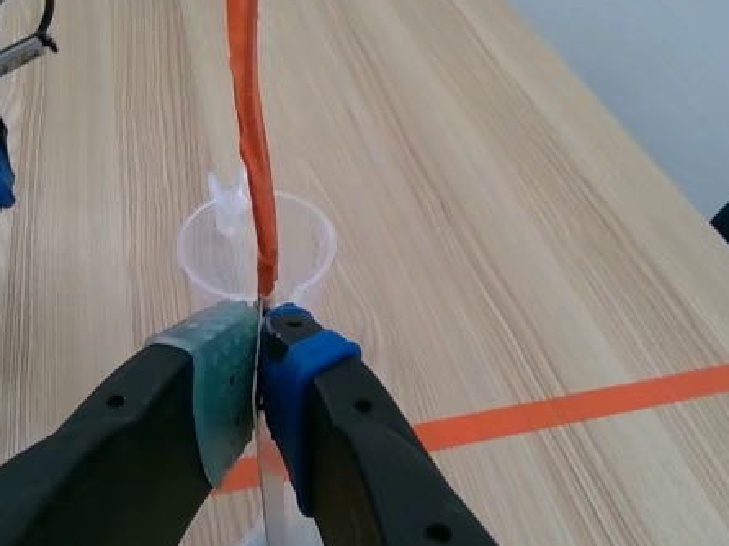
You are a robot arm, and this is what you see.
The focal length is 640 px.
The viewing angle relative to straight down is 43 degrees.
